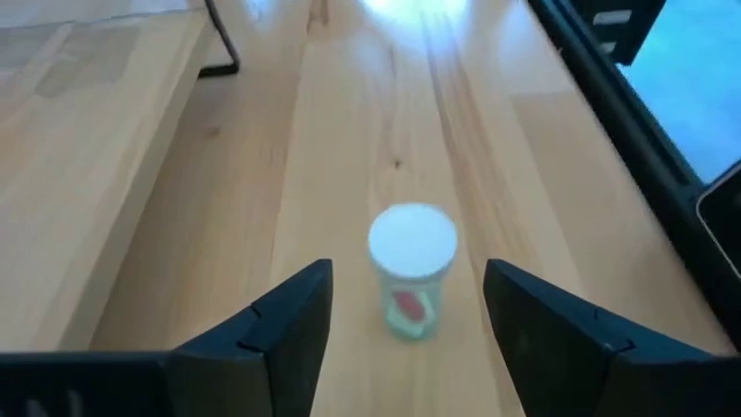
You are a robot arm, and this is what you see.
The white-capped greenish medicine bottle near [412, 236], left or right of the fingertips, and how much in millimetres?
Seen from the wrist camera, the white-capped greenish medicine bottle is offset from the fingertips by 2 millimetres right.
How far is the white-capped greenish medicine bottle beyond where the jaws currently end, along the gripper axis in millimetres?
The approach depth from the fingertips to the white-capped greenish medicine bottle is about 9 millimetres.
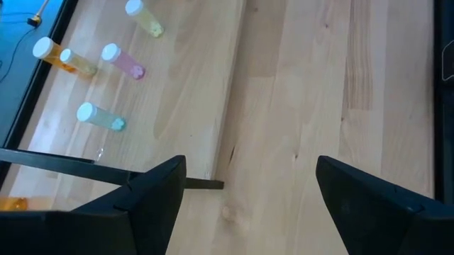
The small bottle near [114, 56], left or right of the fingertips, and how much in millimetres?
Seen from the wrist camera, the small bottle near [114, 56] is offset from the fingertips by 167 millimetres left.
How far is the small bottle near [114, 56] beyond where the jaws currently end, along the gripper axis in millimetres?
The approach depth from the fingertips to the small bottle near [114, 56] is about 229 millimetres.
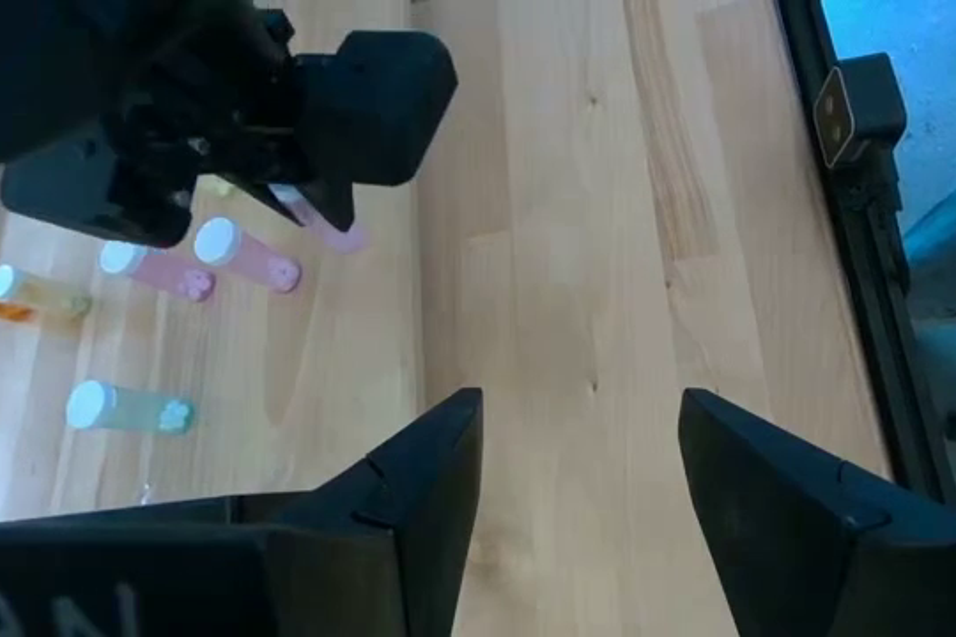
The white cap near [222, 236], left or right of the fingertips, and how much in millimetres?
Seen from the wrist camera, the white cap near [222, 236] is offset from the fingertips by 180 millimetres left.
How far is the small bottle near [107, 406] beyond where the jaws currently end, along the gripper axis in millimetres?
The approach depth from the fingertips to the small bottle near [107, 406] is about 176 millimetres.
